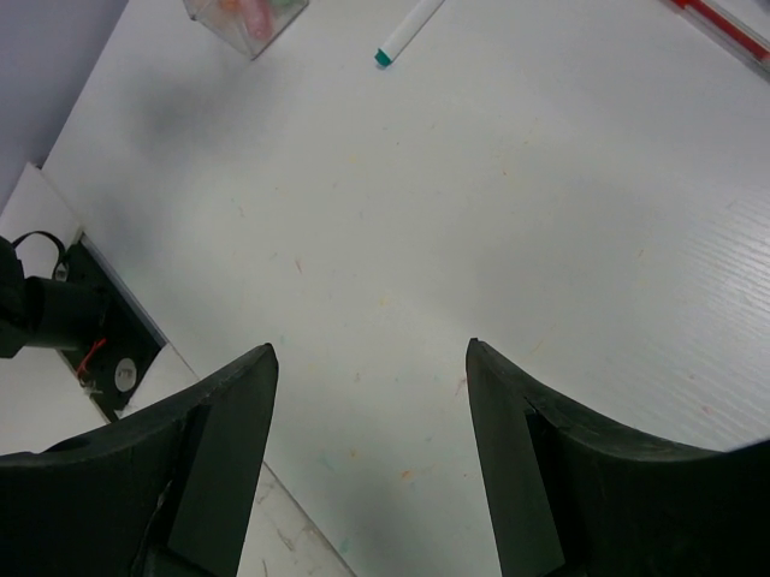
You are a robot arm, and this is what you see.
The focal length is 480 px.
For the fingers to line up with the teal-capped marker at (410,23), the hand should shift 0.023 m to the right.
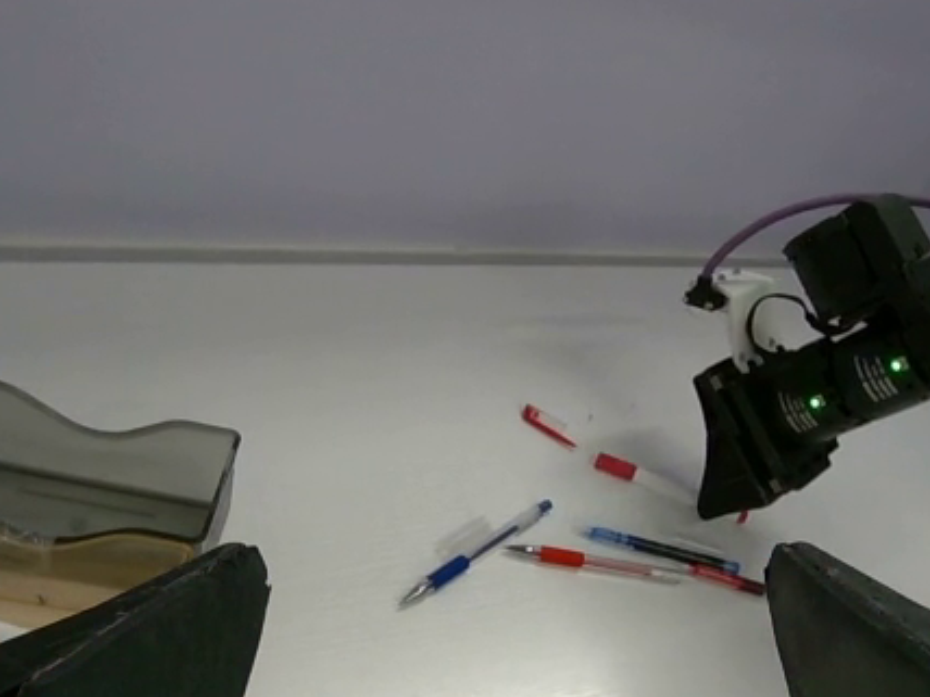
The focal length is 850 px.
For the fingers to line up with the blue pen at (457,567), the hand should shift 0.050 m to the left.
